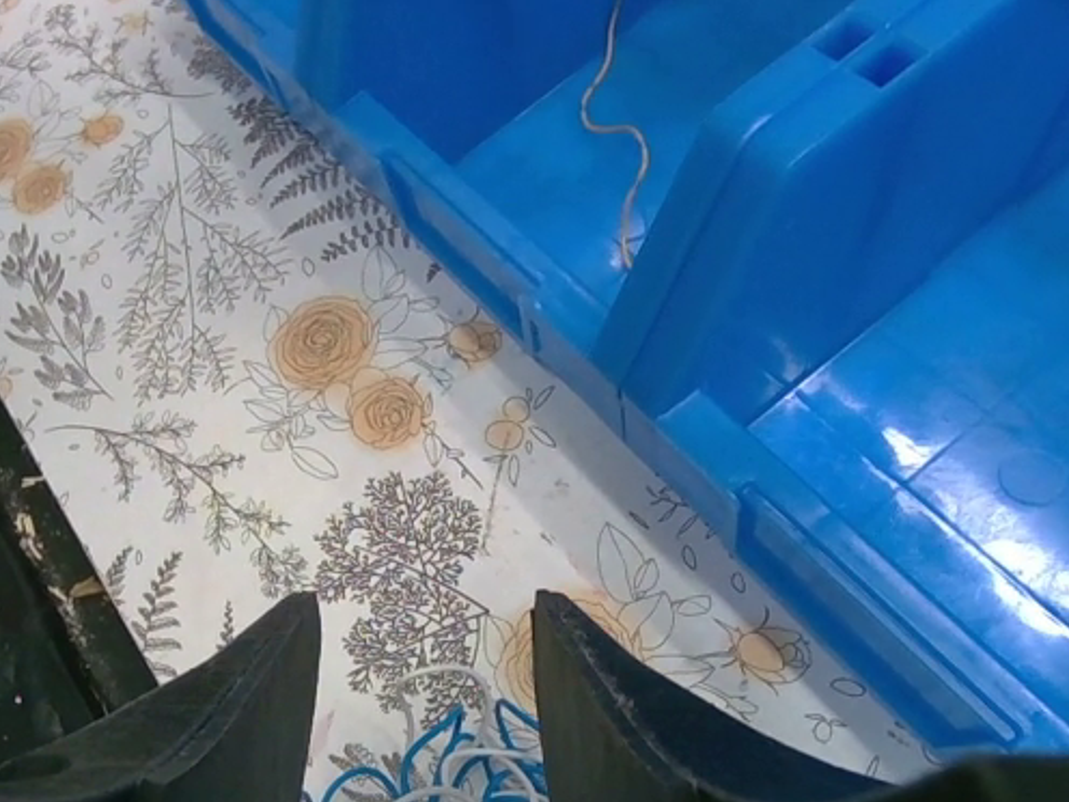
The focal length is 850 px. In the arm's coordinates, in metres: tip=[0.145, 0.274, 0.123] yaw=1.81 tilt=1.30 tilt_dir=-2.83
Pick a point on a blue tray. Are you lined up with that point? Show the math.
Blue tray: at (854, 343)
Where the gripper would land if lowered vertically: (518, 720)
Gap right in the picture ≈ 0.109 m
Gap up in the picture ≈ 0.108 m
Picture right, in the arm's axes = (cos(yaw), sin(yaw)) = (cos(1.81), sin(1.81)) = (-0.237, 0.972)
Picture up, in the arm's axes = (-sin(yaw), cos(yaw)) = (-0.972, -0.237)
Move = gap right × picture right + gap up × picture up = 0.109 × (-0.237, 0.972) + 0.108 × (-0.972, -0.237) = (-0.131, 0.080) m
Target = tip + move = (0.145, 0.274) + (-0.131, 0.080) = (0.014, 0.354) m
Distance to move = √((-0.131)² + 0.080²) = 0.153 m
Lined up (within 0.02 m)? 0.153 ≥ 0.02, so no
